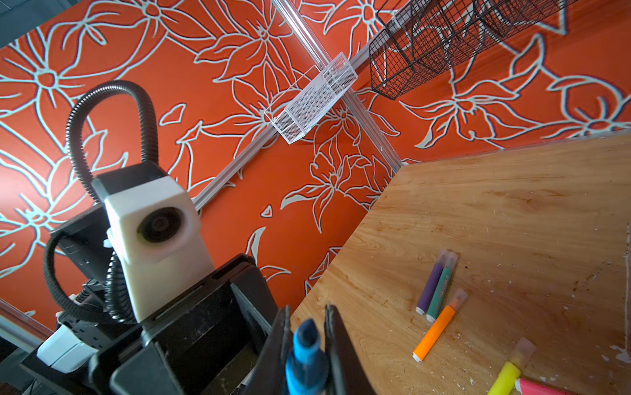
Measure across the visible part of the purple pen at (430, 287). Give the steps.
True span ≈ 13.2 cm
Opposite edges: (419, 313), (446, 251)
Apparent span = sqrt((446 - 419)^2 + (313 - 251)^2) = 68 px
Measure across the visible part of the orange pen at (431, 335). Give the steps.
True span ≈ 13.4 cm
Opposite edges: (415, 360), (463, 290)
Apparent span = sqrt((463 - 415)^2 + (360 - 290)^2) = 85 px
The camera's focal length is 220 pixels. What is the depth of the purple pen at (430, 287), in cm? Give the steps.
Distance from the camera = focal length * true span / apparent span = 220 * 13.2 / 68 = 42.7 cm
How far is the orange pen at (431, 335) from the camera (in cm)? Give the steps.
Distance from the camera = focal length * true span / apparent span = 220 * 13.4 / 85 = 34.7 cm
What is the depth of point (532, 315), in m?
0.302
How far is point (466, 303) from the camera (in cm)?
36.8
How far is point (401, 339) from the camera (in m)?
0.400
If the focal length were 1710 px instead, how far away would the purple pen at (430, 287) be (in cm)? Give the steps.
Distance from the camera = focal length * true span / apparent span = 1710 * 13.2 / 68 = 331.9 cm
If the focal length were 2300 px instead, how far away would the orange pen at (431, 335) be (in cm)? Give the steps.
Distance from the camera = focal length * true span / apparent span = 2300 * 13.4 / 85 = 362.6 cm
